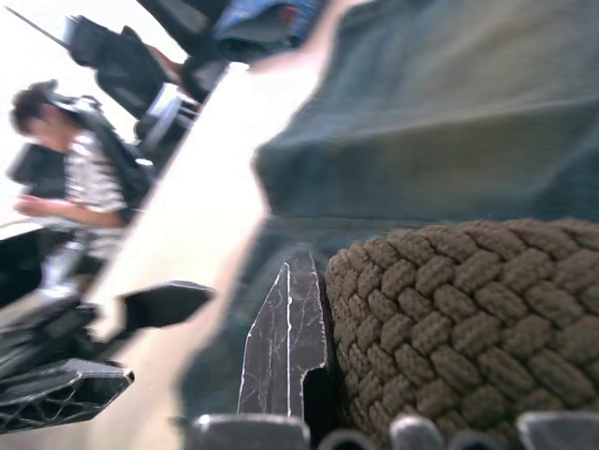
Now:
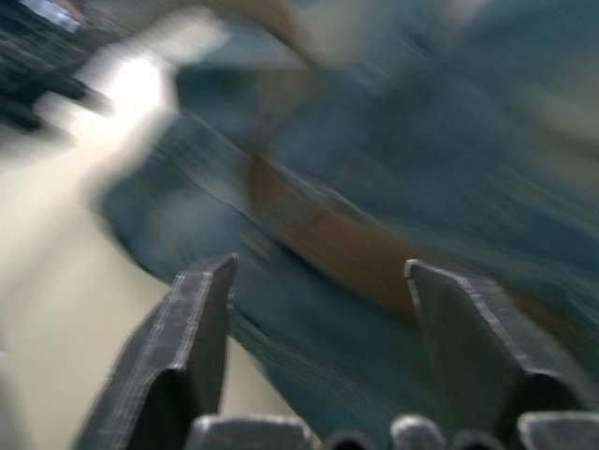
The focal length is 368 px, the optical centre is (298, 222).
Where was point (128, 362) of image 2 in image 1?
on the gripper
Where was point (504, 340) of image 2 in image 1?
on the gripper
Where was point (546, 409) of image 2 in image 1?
on the gripper
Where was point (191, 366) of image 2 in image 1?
on the gripper
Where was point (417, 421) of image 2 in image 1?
on the gripper
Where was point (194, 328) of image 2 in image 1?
on the gripper
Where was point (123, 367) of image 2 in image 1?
on the gripper
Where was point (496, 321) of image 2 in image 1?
on the gripper
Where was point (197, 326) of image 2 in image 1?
on the gripper
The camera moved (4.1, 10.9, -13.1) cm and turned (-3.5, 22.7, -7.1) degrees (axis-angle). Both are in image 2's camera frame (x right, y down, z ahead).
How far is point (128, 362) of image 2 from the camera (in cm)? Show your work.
Match in image 1: it moves with the camera, so can't triangulate
Depth: about 5.9 cm
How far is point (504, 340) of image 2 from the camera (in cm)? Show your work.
Match in image 1: it moves with the camera, so can't triangulate
Depth: about 6.3 cm
